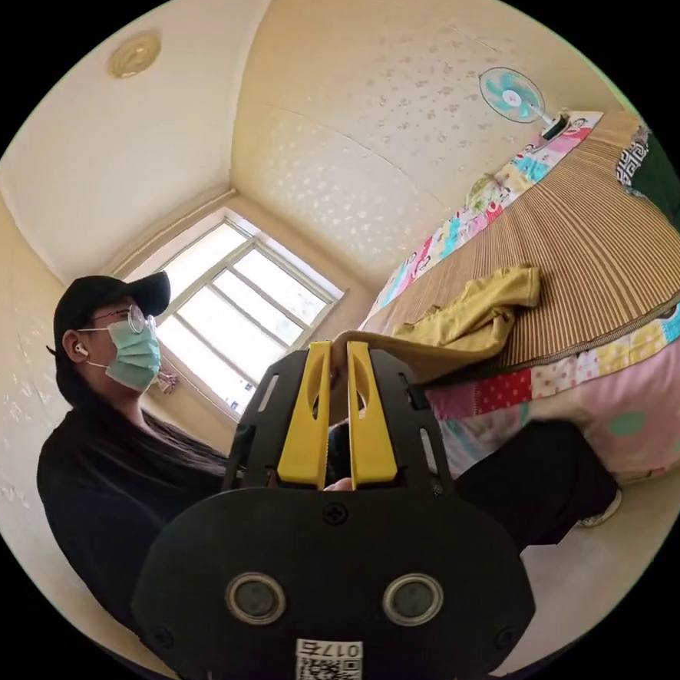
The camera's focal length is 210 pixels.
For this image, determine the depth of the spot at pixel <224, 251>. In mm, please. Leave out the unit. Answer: 2181
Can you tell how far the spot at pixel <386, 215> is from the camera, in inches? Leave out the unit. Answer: 65.1
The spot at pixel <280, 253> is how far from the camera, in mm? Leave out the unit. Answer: 2279
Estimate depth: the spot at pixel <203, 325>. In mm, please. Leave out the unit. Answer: 1875
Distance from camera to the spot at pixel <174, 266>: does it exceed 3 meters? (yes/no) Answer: no
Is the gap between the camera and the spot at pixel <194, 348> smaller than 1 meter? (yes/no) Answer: no
